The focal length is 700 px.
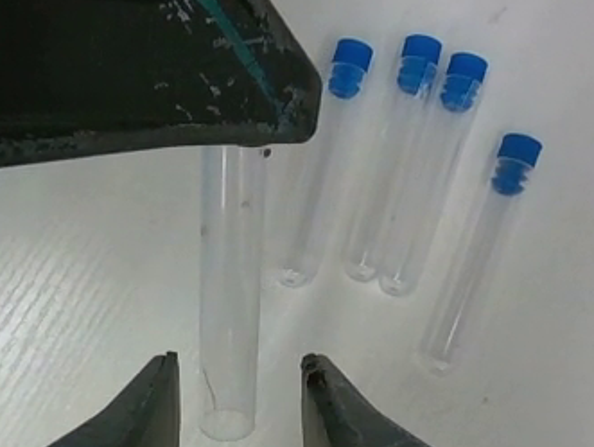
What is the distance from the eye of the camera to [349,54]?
0.24 meters

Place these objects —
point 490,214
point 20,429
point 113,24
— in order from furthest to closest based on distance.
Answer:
point 490,214, point 20,429, point 113,24

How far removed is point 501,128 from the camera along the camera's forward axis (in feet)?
0.82

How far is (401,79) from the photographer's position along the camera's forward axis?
9.59 inches

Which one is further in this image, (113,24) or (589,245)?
(589,245)

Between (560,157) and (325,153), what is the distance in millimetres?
82

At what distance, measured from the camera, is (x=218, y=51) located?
0.369 feet

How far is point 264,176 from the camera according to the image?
9.54 inches

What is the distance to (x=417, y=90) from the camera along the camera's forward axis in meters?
0.24

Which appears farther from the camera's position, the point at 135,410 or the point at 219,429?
the point at 219,429

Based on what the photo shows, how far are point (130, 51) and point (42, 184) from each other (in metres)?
0.15

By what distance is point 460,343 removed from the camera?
0.24 metres

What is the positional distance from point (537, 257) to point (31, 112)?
19.6 centimetres

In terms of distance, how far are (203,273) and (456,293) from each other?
0.285ft

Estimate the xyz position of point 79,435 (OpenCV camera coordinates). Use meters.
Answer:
(-0.031, 0.030, 0.095)

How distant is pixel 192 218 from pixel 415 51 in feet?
0.30

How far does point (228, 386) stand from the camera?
23.3 centimetres

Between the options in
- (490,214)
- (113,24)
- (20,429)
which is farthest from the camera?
(490,214)

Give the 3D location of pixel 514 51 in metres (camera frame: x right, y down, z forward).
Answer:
(0.075, -0.059, 0.255)

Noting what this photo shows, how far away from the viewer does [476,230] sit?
246mm

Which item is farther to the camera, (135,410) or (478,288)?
(478,288)

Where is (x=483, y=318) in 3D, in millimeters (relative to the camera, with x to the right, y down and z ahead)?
(64, 33, 243)

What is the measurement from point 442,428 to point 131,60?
0.18 m
